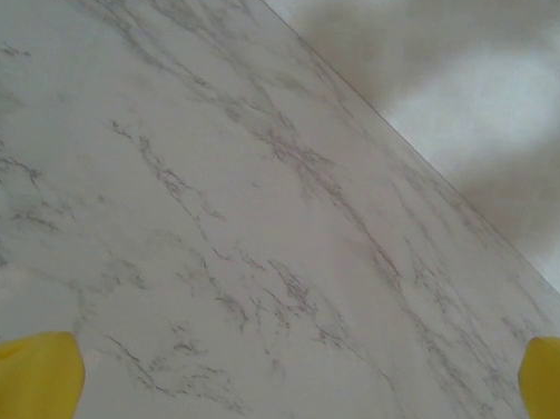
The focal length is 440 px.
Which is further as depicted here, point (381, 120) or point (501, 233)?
point (501, 233)

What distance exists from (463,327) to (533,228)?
0.253m

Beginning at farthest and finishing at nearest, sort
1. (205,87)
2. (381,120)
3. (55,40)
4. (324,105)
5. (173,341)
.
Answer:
(381,120)
(324,105)
(205,87)
(55,40)
(173,341)

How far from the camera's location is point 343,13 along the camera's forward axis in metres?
0.519

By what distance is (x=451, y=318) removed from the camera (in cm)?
41.0

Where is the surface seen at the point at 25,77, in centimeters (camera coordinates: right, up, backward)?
(-15.6, 8.1, -27.3)

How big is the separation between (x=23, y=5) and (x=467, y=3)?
417 millimetres

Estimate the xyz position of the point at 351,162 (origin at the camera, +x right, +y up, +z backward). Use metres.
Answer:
(0.075, 0.049, -0.455)

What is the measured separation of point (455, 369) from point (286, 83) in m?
0.324

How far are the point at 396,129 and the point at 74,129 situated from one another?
0.415m

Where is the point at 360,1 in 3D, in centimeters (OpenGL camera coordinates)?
(9.3, 24.0, -50.4)

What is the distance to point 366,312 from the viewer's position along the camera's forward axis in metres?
0.342

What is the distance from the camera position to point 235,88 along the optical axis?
40.3 centimetres

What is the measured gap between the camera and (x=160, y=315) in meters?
0.239

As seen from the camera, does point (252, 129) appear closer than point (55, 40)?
No

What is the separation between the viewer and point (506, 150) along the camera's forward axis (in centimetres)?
53.6

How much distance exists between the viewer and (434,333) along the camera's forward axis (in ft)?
1.248

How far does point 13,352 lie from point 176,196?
0.213 metres

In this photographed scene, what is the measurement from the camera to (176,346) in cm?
23.4

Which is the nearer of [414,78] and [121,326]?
[121,326]

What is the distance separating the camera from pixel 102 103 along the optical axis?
0.297m

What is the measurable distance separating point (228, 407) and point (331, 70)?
0.437m

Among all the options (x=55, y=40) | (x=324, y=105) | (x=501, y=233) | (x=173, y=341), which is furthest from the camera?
(x=501, y=233)
